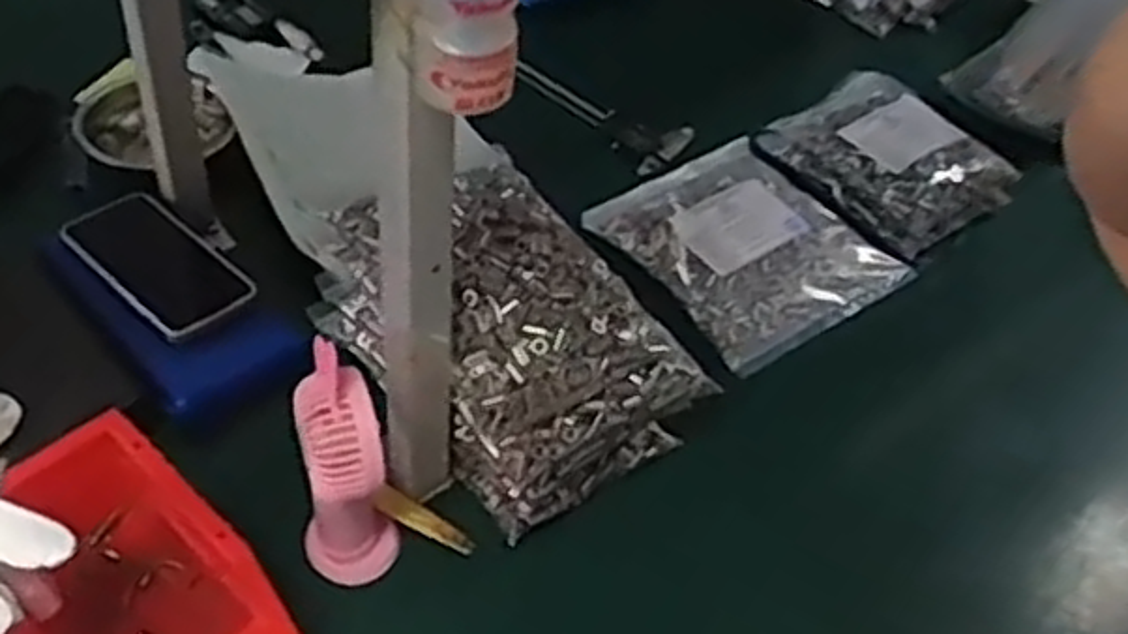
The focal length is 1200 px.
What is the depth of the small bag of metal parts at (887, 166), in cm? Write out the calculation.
Endpoints: (753, 139), (1020, 179)
Physical size ≈ 23.0 cm
Apparent size = √((1020 - 753)² + (179 - 139)²) = 270 px
Distance from the camera = focal length × physical size / apparent size = 1200 × 23.0 / 270 = 102.2 cm
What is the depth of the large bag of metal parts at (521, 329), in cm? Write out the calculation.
Endpoints: (363, 199), (611, 479)
Physical size ≈ 25.4 cm
Apparent size = √((611 - 363)² + (479 - 199)²) = 374 px
Distance from the camera = focal length × physical size / apparent size = 1200 × 25.4 / 374 = 81.5 cm
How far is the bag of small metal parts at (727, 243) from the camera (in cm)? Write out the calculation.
Endpoints: (583, 214), (913, 276)
Physical size ≈ 27.3 cm
Apparent size = √((913 - 583)² + (276 - 214)²) = 336 px
Distance from the camera = focal length × physical size / apparent size = 1200 × 27.3 / 336 = 97.5 cm
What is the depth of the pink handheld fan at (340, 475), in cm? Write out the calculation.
Endpoints: (332, 341), (352, 586)
Physical size ≈ 14.8 cm
Apparent size = √((352 - 332)² + (586 - 341)²) = 246 px
Distance from the camera = focal length × physical size / apparent size = 1200 × 14.8 / 246 = 72.2 cm
